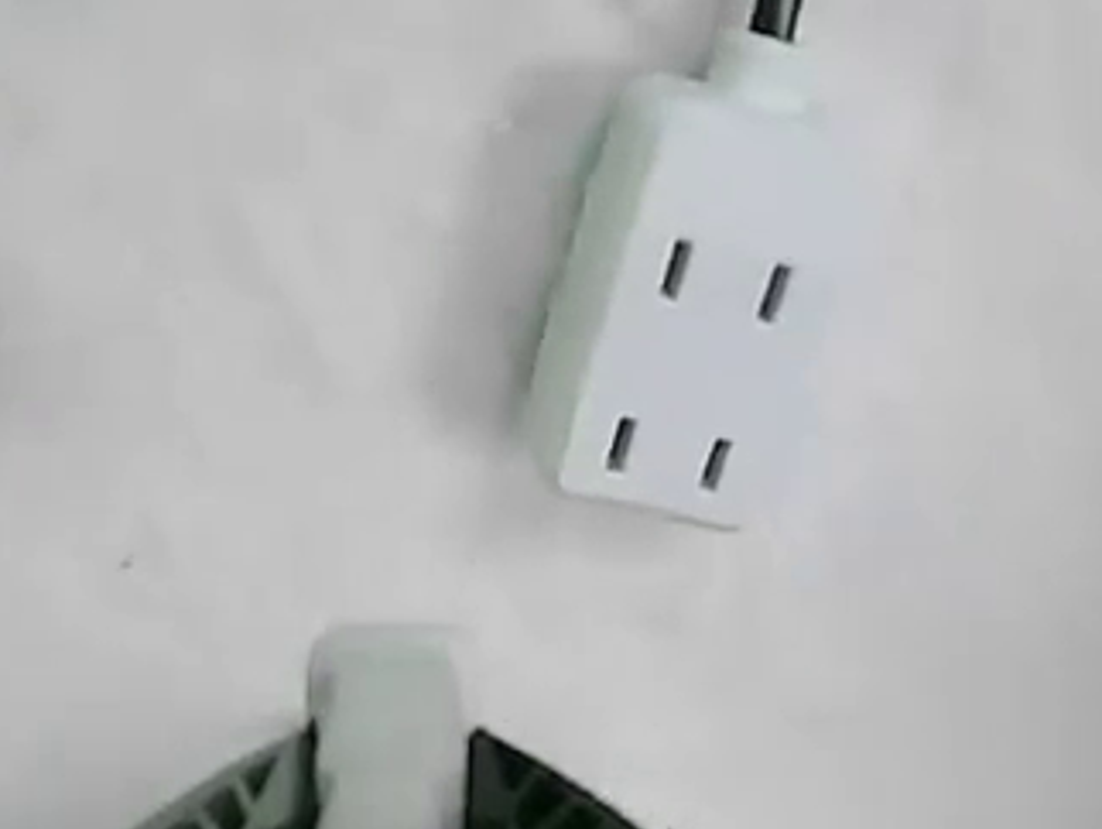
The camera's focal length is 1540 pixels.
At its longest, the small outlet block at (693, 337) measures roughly 5.6 cm.
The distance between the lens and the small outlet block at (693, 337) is 18.2 cm.
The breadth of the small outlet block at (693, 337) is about 3.2 cm.
